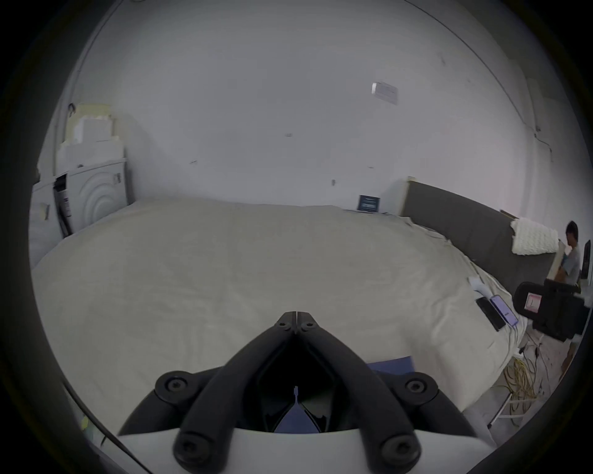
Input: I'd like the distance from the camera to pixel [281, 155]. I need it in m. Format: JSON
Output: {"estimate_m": 1.058}
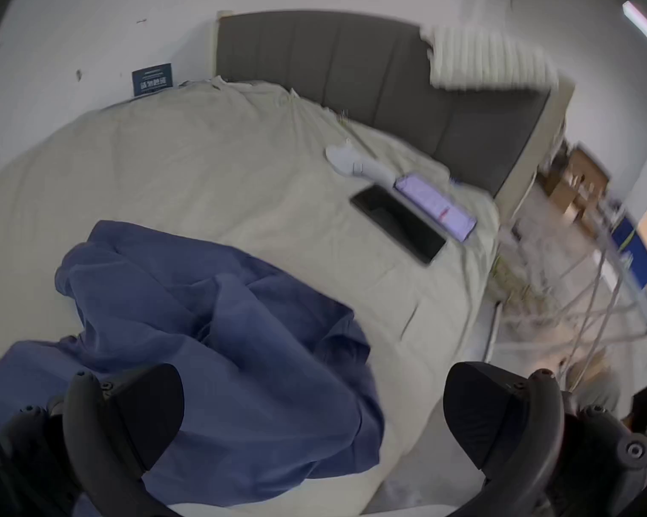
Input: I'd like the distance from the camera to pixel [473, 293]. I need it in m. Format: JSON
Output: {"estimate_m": 0.275}
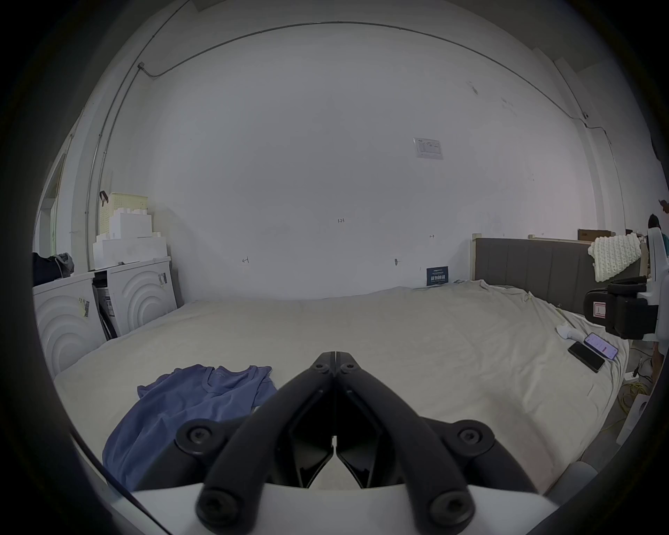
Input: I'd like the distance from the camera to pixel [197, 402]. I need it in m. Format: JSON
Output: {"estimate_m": 0.318}
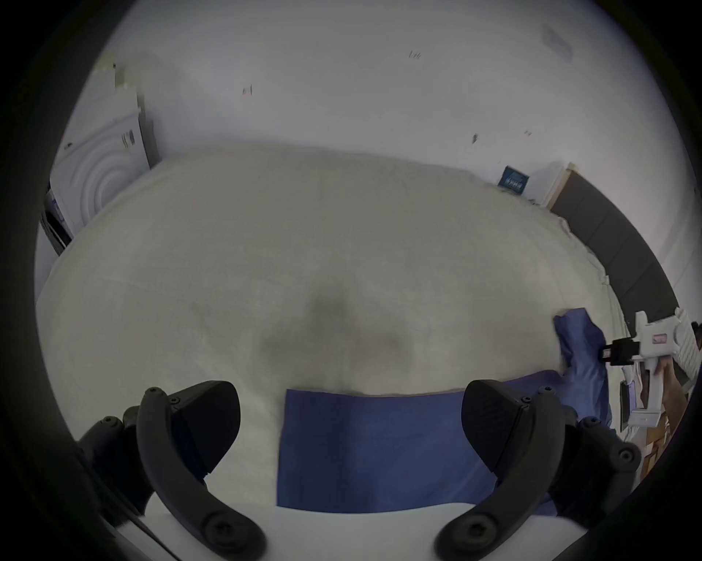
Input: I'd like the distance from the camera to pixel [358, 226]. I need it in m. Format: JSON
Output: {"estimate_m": 0.351}
